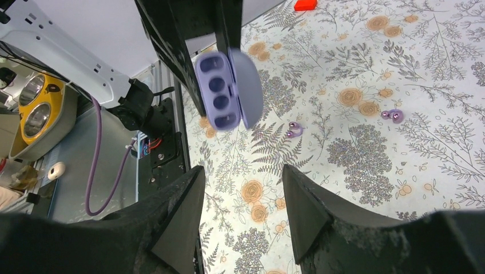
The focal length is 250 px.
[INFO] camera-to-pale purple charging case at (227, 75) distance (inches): 7.5
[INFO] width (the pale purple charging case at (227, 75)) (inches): 1.9
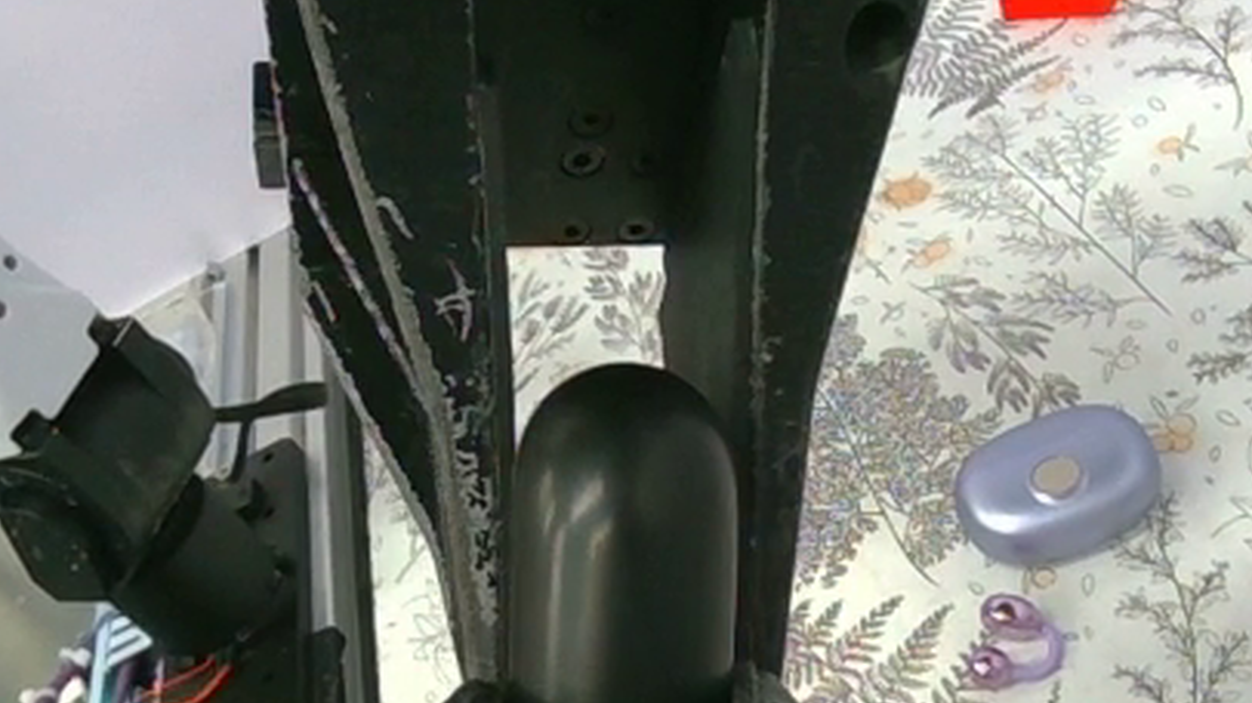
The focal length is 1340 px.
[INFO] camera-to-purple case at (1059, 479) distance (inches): 16.2
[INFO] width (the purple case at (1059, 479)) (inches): 2.5
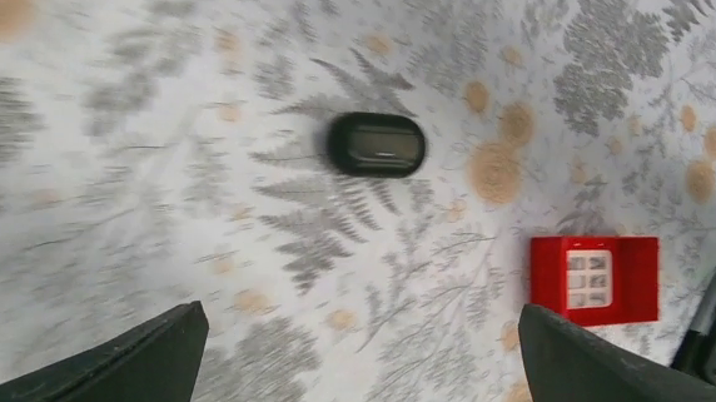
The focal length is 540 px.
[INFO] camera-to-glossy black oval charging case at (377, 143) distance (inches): 12.8
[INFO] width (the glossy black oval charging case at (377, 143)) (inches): 1.5
